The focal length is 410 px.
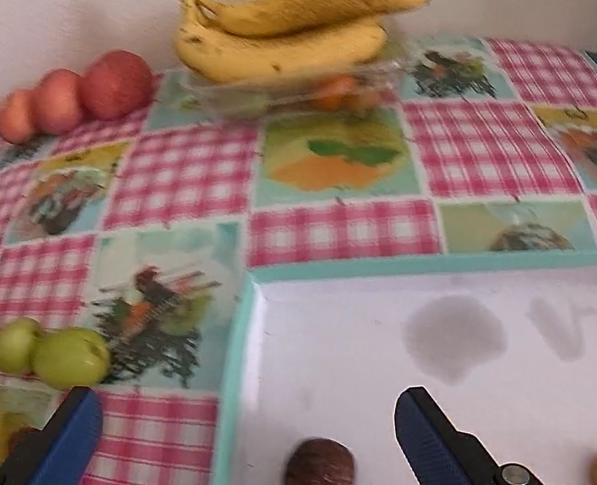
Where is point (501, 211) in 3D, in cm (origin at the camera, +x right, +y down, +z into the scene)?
(13.1, -2.2, 24.0)

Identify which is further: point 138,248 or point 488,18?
point 488,18

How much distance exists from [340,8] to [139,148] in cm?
21.2

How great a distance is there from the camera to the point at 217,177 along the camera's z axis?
11.59 inches

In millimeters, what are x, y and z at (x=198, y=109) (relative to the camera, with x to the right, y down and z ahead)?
(-93, -130, 371)

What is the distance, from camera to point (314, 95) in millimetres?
292

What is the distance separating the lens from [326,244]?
0.814 ft

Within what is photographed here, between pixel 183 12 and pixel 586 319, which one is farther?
pixel 183 12

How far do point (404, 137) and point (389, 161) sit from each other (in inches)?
1.24

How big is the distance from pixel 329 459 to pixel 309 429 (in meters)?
0.03

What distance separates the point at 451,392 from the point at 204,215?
0.19 metres

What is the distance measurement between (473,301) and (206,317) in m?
0.16

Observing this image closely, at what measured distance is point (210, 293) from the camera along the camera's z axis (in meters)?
0.24

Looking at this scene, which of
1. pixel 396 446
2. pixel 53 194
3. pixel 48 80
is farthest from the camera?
pixel 48 80

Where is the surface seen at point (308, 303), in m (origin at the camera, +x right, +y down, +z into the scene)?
(0.006, 0.034, 0.226)

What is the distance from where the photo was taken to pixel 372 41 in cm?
28.9

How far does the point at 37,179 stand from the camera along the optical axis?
349 mm

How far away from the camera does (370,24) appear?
29.5 centimetres

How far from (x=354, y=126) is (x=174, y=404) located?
0.780 feet

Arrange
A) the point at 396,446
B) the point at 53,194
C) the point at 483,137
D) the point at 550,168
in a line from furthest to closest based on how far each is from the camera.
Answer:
the point at 53,194
the point at 483,137
the point at 550,168
the point at 396,446

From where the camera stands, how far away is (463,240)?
0.23 meters

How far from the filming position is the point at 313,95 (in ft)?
0.96

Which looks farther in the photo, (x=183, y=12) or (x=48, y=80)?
(x=48, y=80)
